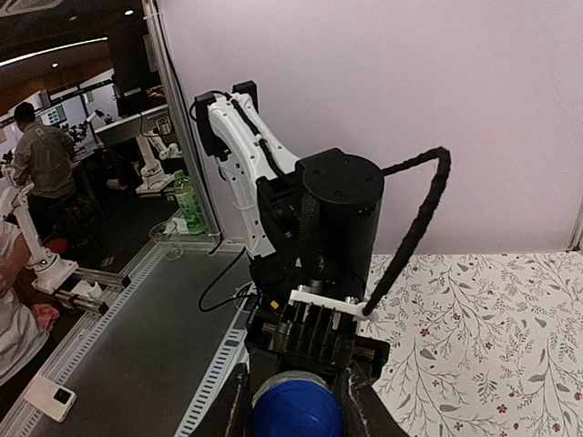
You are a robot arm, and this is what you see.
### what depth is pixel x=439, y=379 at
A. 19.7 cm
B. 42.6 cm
B

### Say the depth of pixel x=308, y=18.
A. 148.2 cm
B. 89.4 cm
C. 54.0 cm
C

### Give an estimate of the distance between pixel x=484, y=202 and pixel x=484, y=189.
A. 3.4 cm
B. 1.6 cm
A

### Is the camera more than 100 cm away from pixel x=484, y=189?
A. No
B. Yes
A

